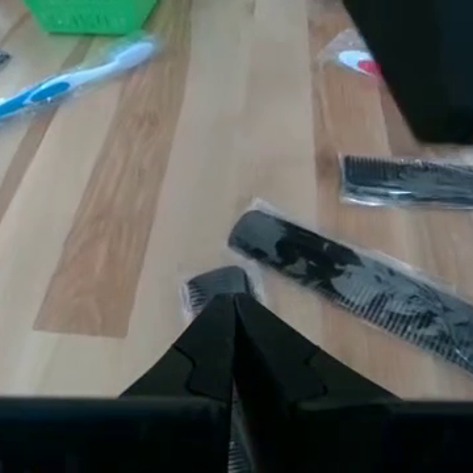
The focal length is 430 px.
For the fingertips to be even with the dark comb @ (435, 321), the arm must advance 2.5 in.
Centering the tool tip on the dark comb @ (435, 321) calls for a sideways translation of 3.7 in to the right.
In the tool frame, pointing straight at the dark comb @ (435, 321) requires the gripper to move down.
